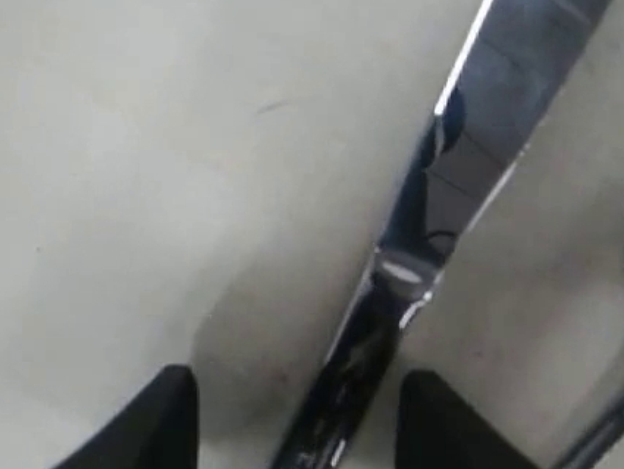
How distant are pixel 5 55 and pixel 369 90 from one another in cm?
6.1

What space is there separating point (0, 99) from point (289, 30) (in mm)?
50

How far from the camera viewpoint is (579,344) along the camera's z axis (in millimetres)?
120

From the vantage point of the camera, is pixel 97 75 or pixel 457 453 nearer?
pixel 457 453

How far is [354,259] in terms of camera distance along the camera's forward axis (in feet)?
0.396

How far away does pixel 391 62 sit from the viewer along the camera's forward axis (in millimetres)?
115

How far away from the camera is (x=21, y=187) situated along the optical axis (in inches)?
4.85

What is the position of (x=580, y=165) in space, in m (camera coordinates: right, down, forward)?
(0.042, -0.011, 0.115)

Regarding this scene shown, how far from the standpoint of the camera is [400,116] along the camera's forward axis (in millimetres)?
116

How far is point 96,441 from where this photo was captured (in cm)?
8.8

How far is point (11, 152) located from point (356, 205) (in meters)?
0.059

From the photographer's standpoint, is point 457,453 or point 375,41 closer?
point 457,453

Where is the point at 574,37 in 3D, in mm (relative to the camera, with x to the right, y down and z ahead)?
(40, -30, 112)

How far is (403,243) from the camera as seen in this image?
12.0cm

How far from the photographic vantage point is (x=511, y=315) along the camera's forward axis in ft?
0.394

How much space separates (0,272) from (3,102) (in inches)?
1.17

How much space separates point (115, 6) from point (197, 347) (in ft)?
0.192

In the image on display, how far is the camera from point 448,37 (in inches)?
4.48

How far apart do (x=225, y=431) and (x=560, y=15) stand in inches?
3.44

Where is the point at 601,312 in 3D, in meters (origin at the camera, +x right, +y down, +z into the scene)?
(0.046, 0.012, 0.119)

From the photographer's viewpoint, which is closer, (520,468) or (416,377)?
(520,468)
